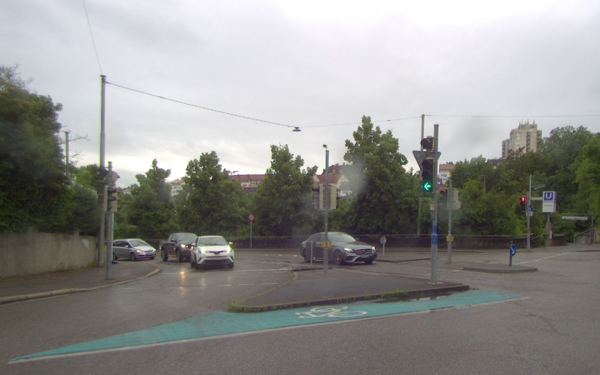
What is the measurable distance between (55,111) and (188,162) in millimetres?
28596

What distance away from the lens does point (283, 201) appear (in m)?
39.0

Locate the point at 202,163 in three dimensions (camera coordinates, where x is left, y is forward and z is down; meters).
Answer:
(10.28, 45.94, -2.40)

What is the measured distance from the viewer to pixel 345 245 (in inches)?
744

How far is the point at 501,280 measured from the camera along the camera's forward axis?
37.5 ft

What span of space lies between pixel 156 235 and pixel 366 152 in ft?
95.3

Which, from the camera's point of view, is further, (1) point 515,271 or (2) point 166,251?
(2) point 166,251

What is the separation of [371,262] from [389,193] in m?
15.6

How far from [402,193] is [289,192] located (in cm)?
1126

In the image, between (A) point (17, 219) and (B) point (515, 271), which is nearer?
(B) point (515, 271)

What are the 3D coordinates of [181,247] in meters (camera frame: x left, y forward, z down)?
(7.28, 26.46, 3.56)

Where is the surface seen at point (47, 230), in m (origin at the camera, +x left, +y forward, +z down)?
(9.57, 16.54, 1.58)

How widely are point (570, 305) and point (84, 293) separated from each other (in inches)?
435

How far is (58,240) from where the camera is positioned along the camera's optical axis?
56.5 feet

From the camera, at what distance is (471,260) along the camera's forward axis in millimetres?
17258

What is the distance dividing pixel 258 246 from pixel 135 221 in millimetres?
21009

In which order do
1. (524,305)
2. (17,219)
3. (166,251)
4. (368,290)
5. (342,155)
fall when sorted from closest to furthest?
1. (524,305)
2. (368,290)
3. (17,219)
4. (166,251)
5. (342,155)

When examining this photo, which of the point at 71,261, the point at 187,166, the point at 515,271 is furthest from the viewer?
the point at 187,166

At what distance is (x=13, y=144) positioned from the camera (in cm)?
1344

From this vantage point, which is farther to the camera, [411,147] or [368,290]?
[411,147]

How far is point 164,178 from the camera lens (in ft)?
167

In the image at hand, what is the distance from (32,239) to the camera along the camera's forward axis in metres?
15.7

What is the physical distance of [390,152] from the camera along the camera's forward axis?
34764 mm
